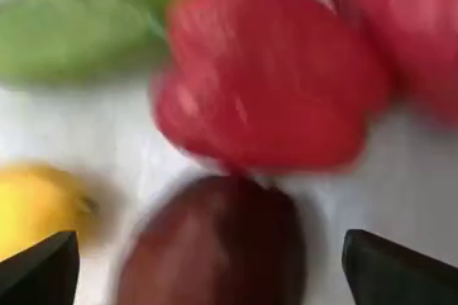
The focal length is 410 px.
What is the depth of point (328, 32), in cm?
12.1
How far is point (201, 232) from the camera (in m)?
0.125
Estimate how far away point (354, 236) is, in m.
0.103
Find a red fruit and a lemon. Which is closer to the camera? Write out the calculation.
Red fruit: at (275, 89), depth ~ 12.2 cm
Lemon: at (22, 203), depth ~ 17.0 cm
Comparison: 12.2 < 17.0
Closer to the camera: red fruit
